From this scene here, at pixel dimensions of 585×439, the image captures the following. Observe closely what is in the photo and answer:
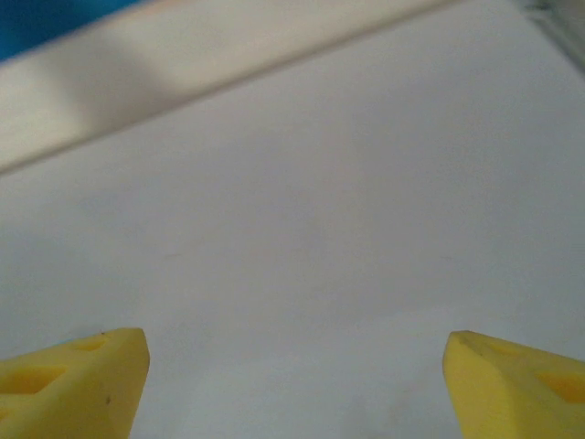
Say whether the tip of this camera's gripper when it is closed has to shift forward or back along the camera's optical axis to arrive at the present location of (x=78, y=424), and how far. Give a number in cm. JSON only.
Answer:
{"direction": "back", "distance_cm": 2.8}

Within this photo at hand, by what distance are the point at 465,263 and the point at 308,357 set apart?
15.1cm

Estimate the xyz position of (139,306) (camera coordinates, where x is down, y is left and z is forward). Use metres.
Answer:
(0.091, 0.154, 0.365)

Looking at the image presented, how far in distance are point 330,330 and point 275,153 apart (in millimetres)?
208

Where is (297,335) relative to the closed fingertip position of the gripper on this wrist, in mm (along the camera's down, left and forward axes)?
(66, -5, 212)

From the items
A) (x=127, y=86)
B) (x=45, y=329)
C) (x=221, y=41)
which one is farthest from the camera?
(x=127, y=86)

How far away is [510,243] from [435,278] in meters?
0.07

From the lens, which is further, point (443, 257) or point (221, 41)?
point (221, 41)

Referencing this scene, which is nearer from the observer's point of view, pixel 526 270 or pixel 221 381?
pixel 526 270

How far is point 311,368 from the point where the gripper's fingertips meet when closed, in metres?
0.22

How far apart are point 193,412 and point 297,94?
36.2 cm

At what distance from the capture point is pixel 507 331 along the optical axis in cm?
26.3

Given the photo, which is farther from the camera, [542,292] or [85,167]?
[85,167]

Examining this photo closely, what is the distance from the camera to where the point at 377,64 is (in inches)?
16.94

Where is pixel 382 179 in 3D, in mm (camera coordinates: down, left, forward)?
(-38, -92, 355)

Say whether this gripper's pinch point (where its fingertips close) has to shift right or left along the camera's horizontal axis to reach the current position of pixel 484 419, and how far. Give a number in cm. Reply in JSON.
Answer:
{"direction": "right", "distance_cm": 4.0}

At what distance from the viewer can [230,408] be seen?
11.55 inches

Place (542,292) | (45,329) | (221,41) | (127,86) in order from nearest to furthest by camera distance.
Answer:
1. (542,292)
2. (45,329)
3. (221,41)
4. (127,86)

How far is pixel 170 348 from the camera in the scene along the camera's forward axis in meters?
0.33

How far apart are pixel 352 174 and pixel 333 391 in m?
0.20

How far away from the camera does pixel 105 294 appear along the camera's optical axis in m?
0.39

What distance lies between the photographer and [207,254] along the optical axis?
372 millimetres

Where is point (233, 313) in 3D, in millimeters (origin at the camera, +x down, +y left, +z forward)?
(88, 52, 332)

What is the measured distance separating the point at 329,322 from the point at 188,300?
0.14 metres

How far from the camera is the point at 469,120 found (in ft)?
1.18

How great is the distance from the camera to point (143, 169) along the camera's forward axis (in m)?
0.46

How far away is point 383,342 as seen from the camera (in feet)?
0.93
